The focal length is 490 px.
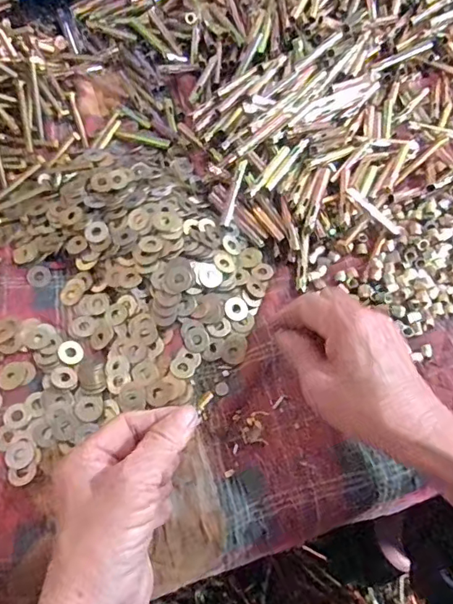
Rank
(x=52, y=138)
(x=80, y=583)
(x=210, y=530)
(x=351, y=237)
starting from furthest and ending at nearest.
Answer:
(x=52, y=138)
(x=351, y=237)
(x=210, y=530)
(x=80, y=583)

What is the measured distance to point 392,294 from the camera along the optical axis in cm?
41.0

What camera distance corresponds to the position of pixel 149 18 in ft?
1.885

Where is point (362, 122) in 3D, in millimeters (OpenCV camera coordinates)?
(144, -190, 519)

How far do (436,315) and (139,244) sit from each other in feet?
0.842

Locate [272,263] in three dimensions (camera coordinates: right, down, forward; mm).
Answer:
(42, -35, 440)

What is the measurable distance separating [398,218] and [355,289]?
3.86 inches

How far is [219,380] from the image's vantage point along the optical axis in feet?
1.259

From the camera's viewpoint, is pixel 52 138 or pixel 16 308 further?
pixel 52 138

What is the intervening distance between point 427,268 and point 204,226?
19.9 cm

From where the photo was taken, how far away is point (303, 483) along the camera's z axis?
0.345 m

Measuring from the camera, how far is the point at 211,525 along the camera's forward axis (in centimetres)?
33.3

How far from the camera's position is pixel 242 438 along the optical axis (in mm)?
357

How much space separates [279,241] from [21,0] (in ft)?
1.448

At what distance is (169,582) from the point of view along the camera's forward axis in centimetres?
33.4

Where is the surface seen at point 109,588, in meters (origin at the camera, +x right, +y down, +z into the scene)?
(-0.055, 0.135, 0.231)

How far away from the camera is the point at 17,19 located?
1.909 ft

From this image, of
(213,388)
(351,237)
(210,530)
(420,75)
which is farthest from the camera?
(420,75)

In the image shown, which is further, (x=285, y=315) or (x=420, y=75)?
(x=420, y=75)

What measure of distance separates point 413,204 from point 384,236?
0.052 metres

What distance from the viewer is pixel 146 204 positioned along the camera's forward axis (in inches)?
16.63

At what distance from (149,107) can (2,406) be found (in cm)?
34.5
